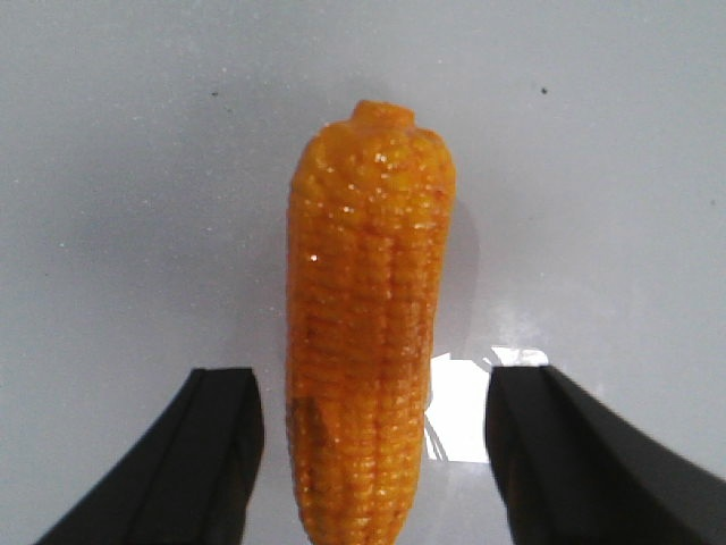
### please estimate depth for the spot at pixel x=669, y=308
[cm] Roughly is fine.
I'd estimate 18 cm.

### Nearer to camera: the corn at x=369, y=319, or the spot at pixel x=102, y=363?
The closer one is the corn at x=369, y=319.

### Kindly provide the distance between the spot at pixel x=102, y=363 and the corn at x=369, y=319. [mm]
Close to 103 mm.

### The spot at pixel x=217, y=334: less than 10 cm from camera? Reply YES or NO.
NO.

